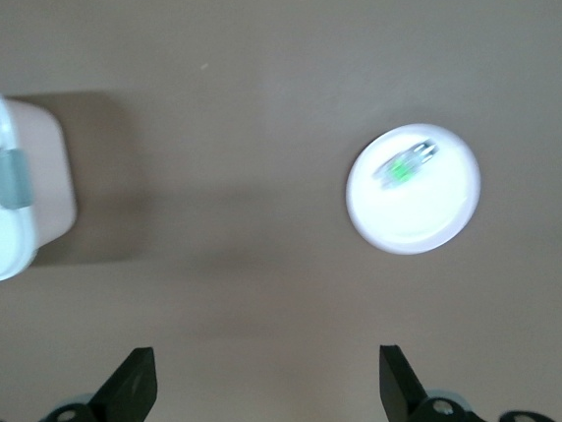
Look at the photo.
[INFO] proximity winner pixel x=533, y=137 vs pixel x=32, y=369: pixel x=533, y=137
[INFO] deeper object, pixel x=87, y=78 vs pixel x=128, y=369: pixel x=87, y=78
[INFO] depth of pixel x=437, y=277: 57.6 cm
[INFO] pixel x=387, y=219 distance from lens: 56.3 cm
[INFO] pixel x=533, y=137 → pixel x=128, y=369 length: 59.7 cm
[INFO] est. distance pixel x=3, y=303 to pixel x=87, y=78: 39.2 cm
